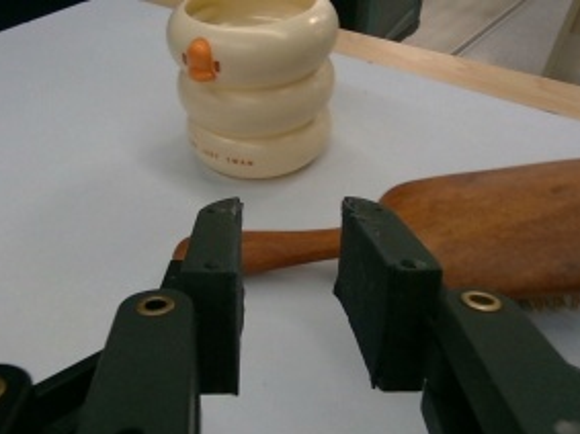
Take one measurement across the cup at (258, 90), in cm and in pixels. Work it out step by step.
True size ≈ 9.4 cm
Edge pixels: (179, 90), (330, 90)
Size in pixels = 330 - 179 = 151 px
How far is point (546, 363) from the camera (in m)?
0.060
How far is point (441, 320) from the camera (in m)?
0.075
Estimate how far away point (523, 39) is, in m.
2.036
